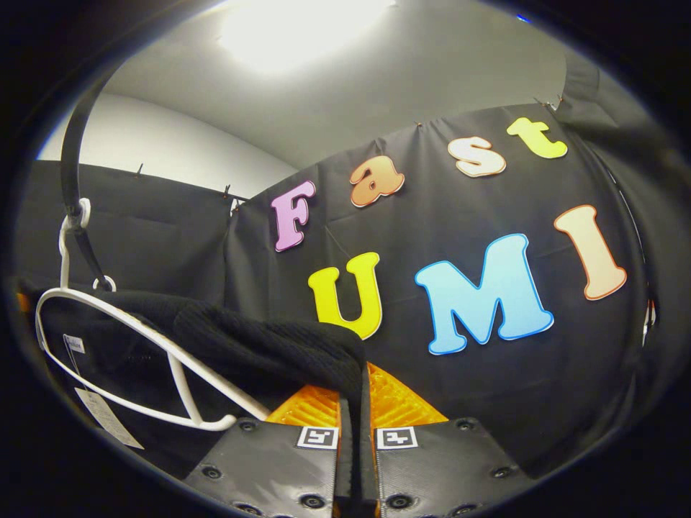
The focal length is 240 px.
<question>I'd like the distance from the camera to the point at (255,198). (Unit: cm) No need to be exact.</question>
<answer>122 cm</answer>
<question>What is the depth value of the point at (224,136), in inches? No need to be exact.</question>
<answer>88 in</answer>
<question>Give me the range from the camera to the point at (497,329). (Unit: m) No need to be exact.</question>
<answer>0.45 m</answer>
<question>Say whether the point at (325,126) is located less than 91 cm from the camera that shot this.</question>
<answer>no</answer>
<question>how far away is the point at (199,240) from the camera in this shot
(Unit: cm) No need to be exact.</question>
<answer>109 cm</answer>
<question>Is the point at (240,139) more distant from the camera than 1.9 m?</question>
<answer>yes</answer>
